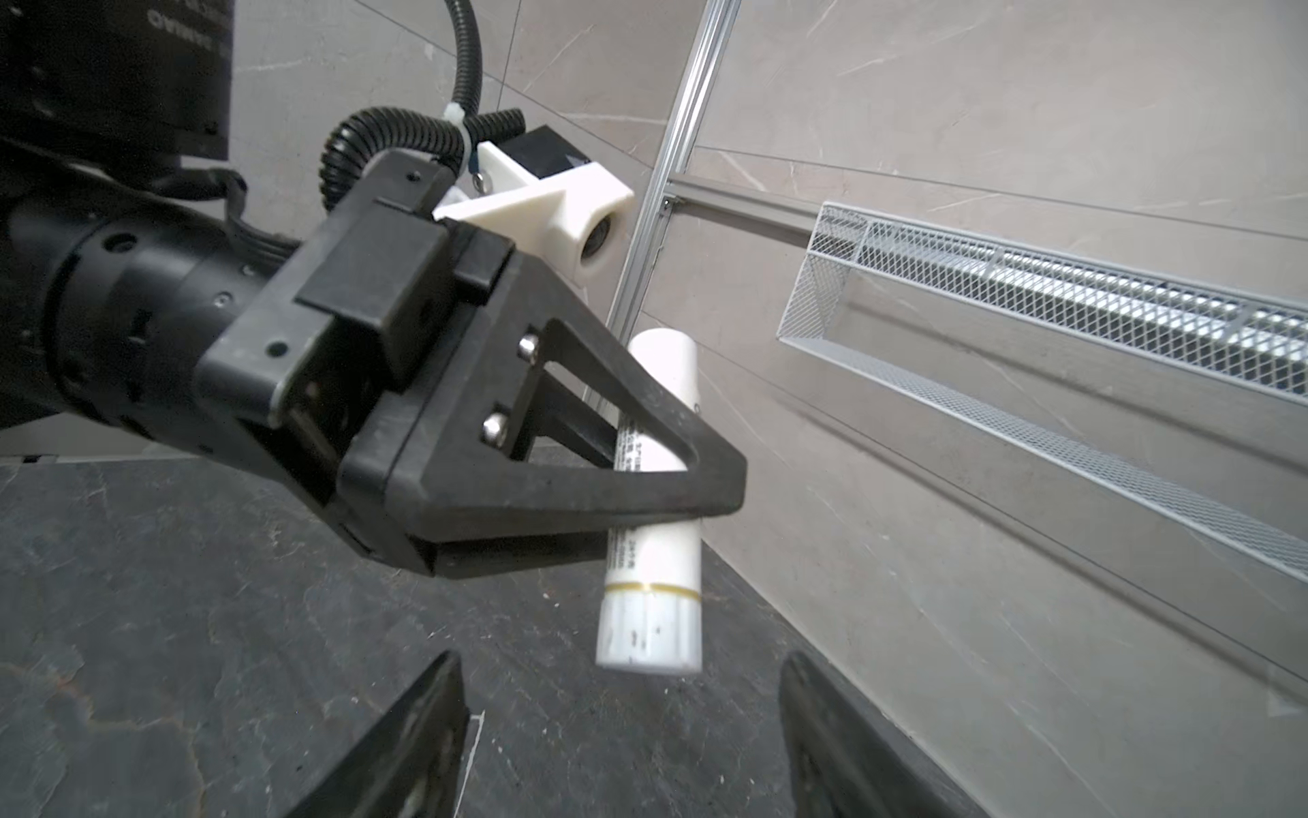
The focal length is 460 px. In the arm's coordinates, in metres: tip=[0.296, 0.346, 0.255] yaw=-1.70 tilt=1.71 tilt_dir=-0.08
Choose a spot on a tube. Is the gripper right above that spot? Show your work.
Tube: at (655, 622)
Going straight down, the gripper lands: below the image
Gap right in the image ~ 0.008 m
Gap up in the image ~ 0.013 m
Image right, in the arm's axes = (cos(yaw), sin(yaw)) = (cos(-1.70), sin(-1.70)) = (-0.129, -0.992)
Image up, in the arm's axes = (-sin(yaw), cos(yaw)) = (0.992, -0.129)
Move = gap right * image right + gap up * image up = 0.008 * (-0.129, -0.992) + 0.013 * (0.992, -0.129) = (0.012, -0.010) m
Goal = tip + move = (0.296, 0.346) + (0.012, -0.010) = (0.308, 0.336) m
Length of the move = sqrt(0.012**2 + (-0.010)**2) = 0.016 m
Lined up (within 0.02 m)? 0.016 < 0.02, so yes
